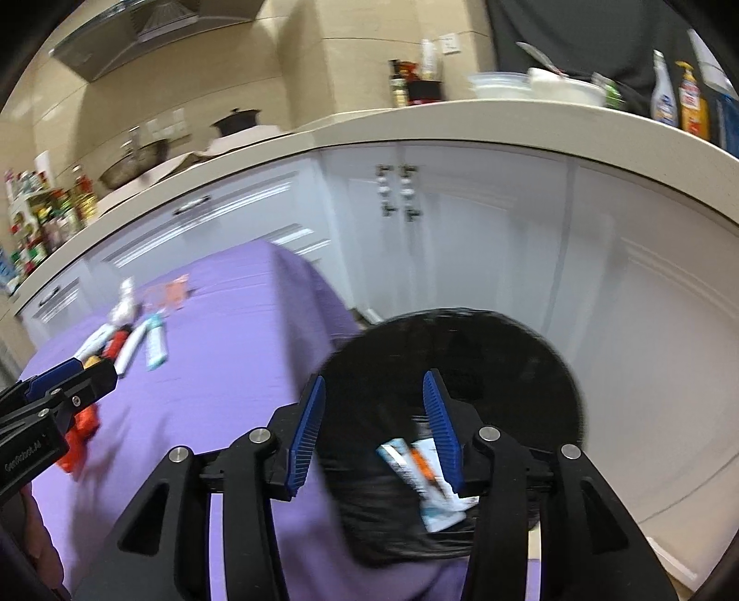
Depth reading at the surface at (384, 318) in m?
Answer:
0.947 m
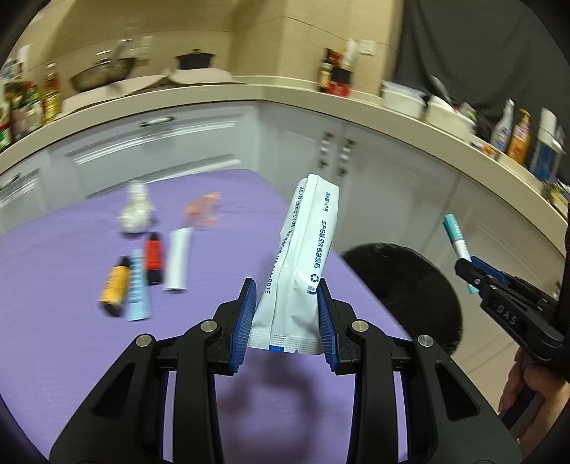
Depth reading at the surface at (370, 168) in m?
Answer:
0.559 m
